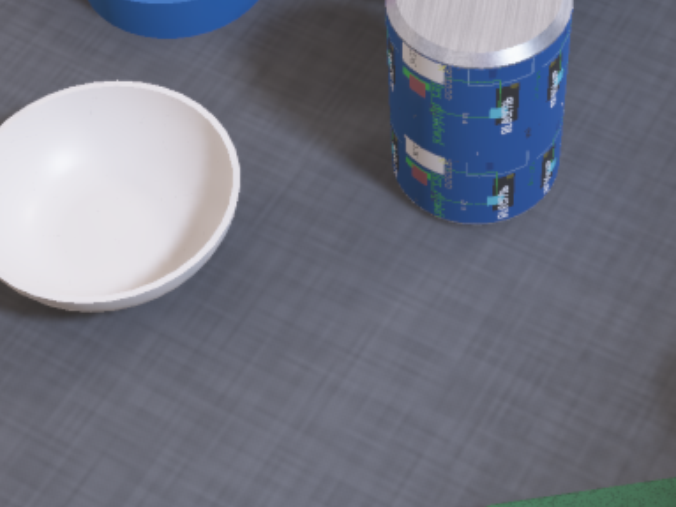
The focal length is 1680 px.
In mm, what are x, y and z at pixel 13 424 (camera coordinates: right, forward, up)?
(-132, 685, -70)

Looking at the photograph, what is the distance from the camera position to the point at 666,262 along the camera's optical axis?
2.342 feet

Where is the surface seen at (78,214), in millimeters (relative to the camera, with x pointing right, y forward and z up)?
(-114, 740, 17)

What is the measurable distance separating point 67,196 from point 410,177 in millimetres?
153

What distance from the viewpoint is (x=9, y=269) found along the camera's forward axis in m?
0.707

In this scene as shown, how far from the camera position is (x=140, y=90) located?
2.429 feet

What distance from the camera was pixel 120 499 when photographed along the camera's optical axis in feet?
2.176

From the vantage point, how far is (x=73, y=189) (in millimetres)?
748

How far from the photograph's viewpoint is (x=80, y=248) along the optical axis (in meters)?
0.730

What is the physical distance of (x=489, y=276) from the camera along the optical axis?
71.5 centimetres

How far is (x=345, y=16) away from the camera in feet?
2.643
